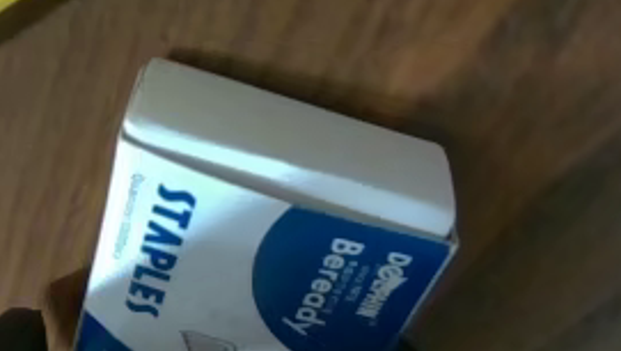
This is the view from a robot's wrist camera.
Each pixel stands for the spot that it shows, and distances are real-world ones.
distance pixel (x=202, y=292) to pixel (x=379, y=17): 0.031 m
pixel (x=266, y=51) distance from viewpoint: 0.072 m
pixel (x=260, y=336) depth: 0.076 m
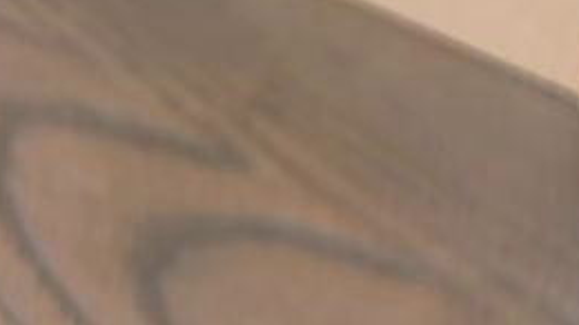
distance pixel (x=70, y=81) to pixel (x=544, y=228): 0.199 m
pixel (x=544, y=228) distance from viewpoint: 0.228 m
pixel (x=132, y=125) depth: 0.293 m
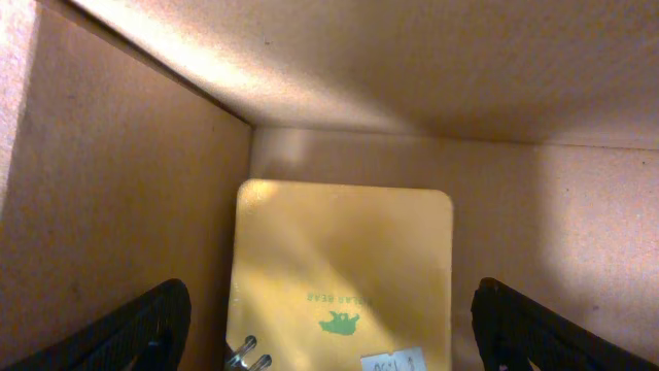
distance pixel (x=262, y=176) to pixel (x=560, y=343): 0.117 m
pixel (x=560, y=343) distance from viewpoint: 0.061 m
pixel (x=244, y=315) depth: 0.126 m
